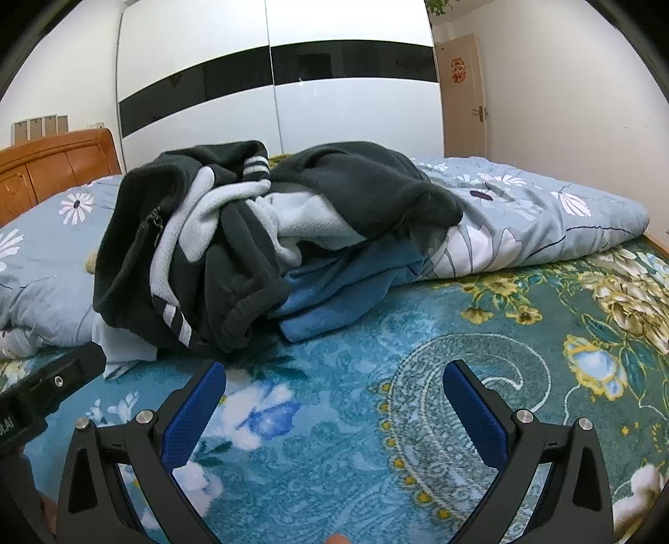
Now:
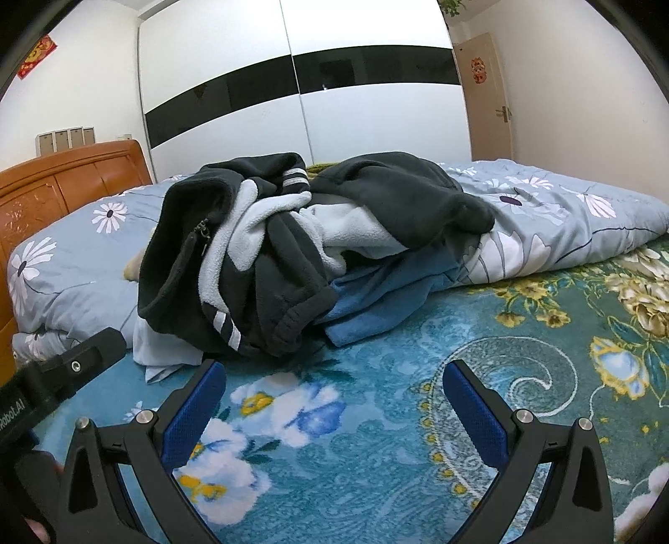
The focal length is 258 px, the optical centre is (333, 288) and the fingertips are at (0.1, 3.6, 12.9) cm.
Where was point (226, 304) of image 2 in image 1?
[176, 296]
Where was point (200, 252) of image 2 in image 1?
[153, 242]
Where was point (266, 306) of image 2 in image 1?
[214, 299]
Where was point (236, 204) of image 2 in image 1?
[191, 192]
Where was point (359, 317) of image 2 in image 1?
[315, 311]
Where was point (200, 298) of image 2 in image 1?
[150, 290]
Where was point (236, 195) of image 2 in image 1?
[191, 183]
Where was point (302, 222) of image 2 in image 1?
[257, 211]
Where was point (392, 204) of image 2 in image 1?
[350, 190]
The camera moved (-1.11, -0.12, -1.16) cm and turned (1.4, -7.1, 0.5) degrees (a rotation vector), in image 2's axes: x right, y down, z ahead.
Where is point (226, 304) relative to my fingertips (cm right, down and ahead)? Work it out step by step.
In image 1: (176, 296)
Lens distortion: too large to triangulate
Depth by eye ≈ 19.0 cm
Right of the camera ≈ -8.5 cm
Down from the camera ≈ 1.3 cm
Offset = (right, down, depth) - fingertips = (-8.5, 1.3, 19.0) - (0.1, 3.6, 12.9) = (-8.6, -2.3, 6.1) cm
Between the fingers? no
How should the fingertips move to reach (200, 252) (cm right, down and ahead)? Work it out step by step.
In image 1: (153, 242)
Lens distortion: too large to triangulate
Depth by eye ≈ 19.9 cm
Right of the camera ≈ -11.4 cm
Down from the camera ≈ -3.1 cm
Offset = (right, down, depth) - fingertips = (-11.4, -3.1, 19.9) - (0.1, 3.6, 12.9) = (-11.5, -6.7, 7.0) cm
Between the fingers? no
